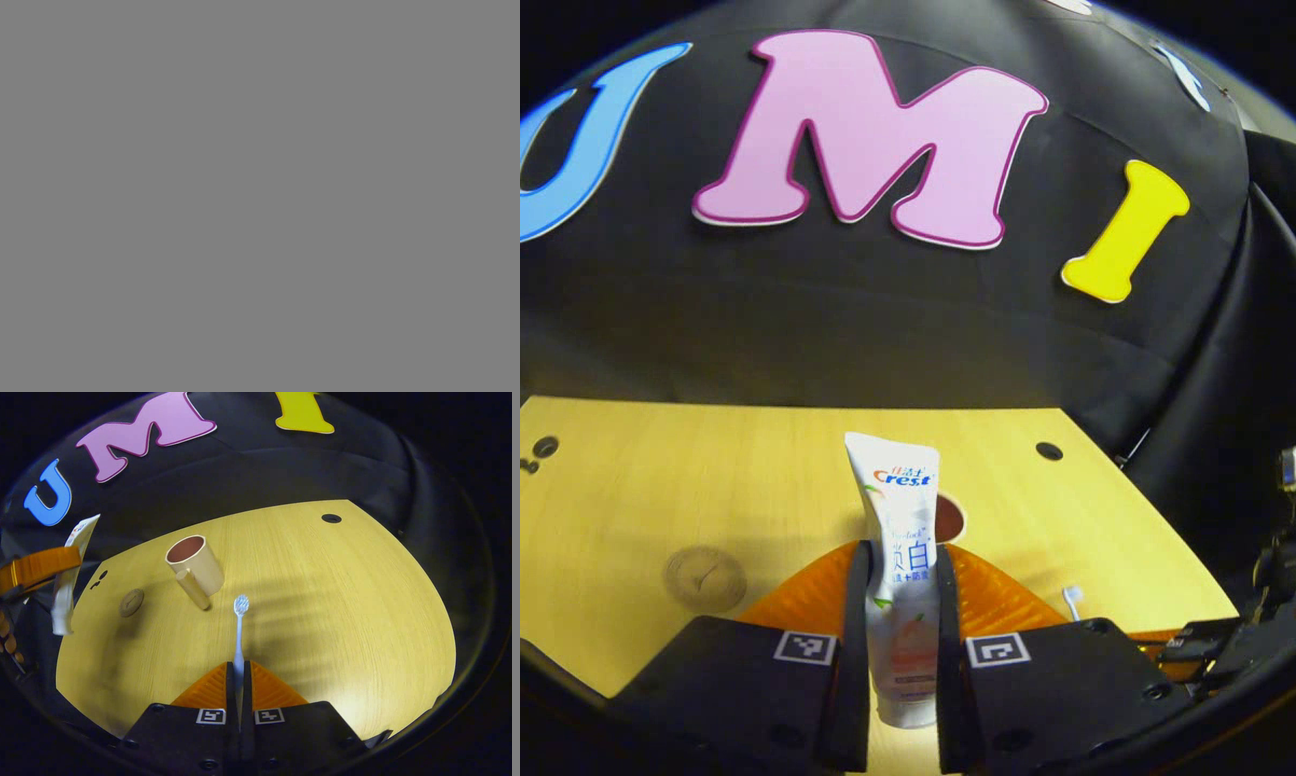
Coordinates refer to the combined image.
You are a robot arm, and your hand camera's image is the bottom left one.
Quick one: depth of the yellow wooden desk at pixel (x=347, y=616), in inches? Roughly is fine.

10 inches.

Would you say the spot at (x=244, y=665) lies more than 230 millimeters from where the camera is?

No.

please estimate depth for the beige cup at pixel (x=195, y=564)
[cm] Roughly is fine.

26 centimeters.

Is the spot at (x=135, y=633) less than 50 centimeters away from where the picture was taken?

Yes.

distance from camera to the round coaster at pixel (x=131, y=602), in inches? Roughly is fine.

14 inches.

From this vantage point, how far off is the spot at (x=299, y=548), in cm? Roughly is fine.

36 centimeters.

